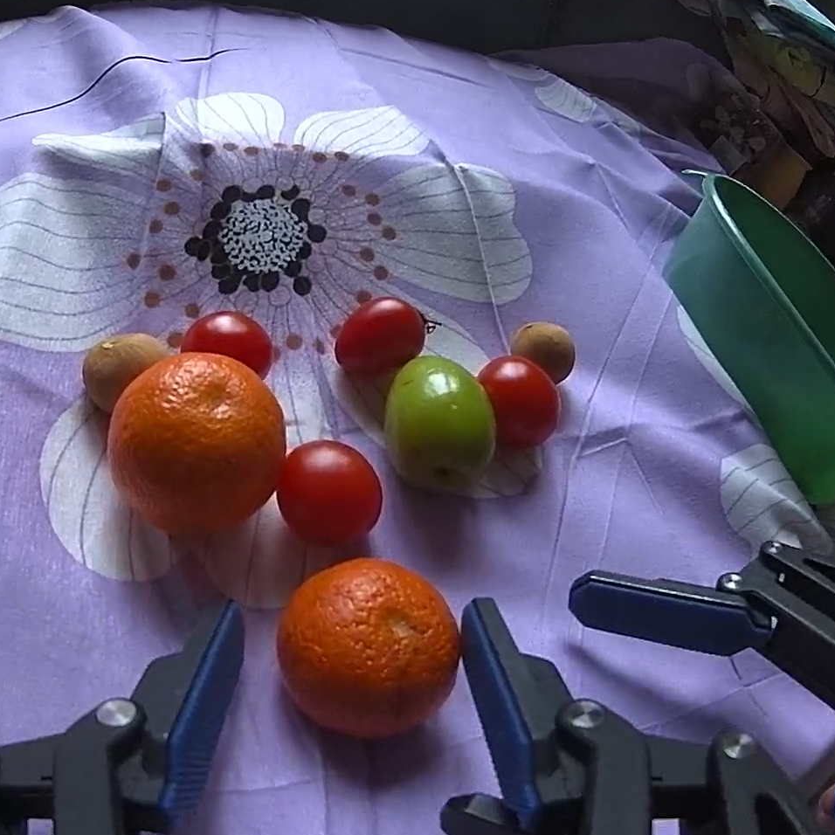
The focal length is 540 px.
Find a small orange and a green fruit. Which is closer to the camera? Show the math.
Small orange: pixel (366, 636), depth ≈ 10.6 cm
Green fruit: pixel (438, 419), depth ≈ 14.7 cm
Comparison: 10.6 < 14.7
Answer: small orange
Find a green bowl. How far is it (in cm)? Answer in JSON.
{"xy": [769, 305], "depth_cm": 16.5}
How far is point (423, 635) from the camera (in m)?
0.110
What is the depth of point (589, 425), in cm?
19.2
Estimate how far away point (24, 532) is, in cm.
10.7
